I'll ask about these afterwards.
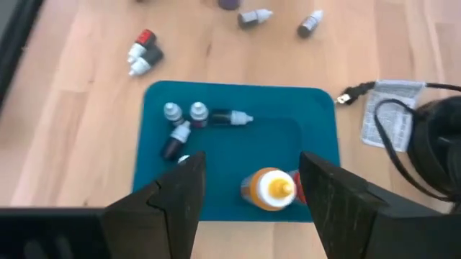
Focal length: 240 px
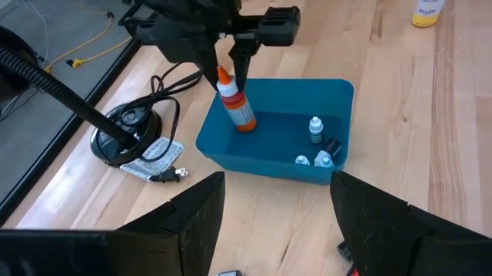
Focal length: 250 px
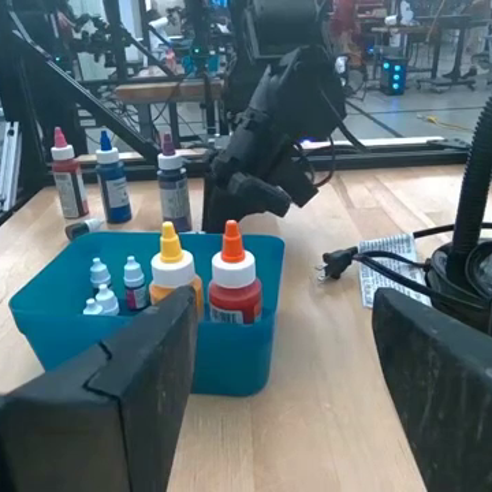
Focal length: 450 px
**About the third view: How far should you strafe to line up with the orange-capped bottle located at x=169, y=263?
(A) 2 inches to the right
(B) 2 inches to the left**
B

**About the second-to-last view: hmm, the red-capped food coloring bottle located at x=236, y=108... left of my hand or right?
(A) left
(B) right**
A

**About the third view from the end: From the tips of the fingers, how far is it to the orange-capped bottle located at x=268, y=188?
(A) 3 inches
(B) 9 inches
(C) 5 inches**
A

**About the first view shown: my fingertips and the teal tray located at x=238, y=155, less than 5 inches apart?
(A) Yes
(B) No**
B

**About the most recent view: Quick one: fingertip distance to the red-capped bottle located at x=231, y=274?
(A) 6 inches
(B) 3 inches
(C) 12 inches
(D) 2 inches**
A

